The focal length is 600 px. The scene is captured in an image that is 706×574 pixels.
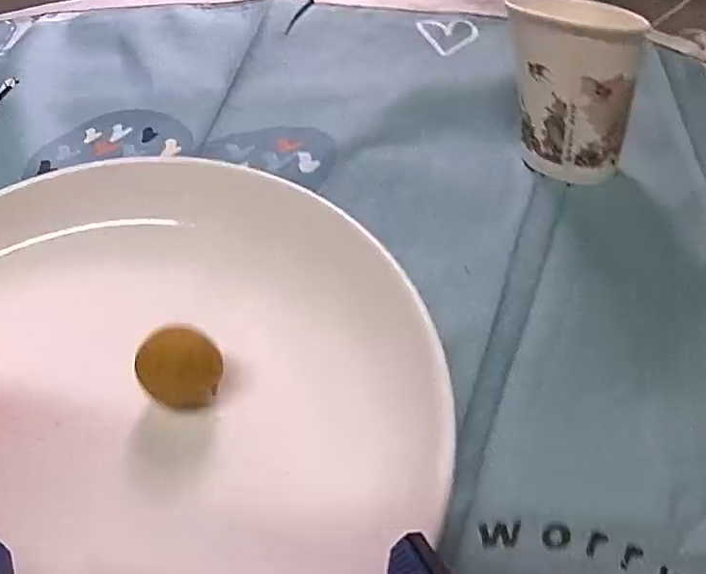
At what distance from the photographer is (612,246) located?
24.9 cm

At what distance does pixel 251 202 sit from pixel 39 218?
0.323 ft

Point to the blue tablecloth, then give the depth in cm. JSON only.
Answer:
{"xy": [647, 339], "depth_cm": 21.7}

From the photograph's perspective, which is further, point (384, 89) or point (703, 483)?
point (384, 89)

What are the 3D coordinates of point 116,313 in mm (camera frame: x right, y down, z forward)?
(-93, 9, 221)

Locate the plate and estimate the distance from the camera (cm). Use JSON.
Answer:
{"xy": [117, 223], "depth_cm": 24.2}

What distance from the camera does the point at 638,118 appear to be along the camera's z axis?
0.320 metres

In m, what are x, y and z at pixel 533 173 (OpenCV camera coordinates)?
(0.091, -0.058, 0.282)

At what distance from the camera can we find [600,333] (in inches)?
8.61

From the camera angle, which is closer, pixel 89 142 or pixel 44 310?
pixel 44 310

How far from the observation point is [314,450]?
183 millimetres

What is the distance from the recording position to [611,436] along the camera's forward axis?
0.190 metres

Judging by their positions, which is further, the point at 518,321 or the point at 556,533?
the point at 518,321

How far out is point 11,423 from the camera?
0.184 metres

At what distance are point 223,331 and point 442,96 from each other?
0.632 feet

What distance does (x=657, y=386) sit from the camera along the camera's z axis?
0.202m

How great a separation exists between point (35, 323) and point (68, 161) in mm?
119

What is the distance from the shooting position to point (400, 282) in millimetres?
193

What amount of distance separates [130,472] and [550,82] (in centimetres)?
23.8

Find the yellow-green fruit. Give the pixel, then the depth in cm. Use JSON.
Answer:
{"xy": [179, 368], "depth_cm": 18.0}
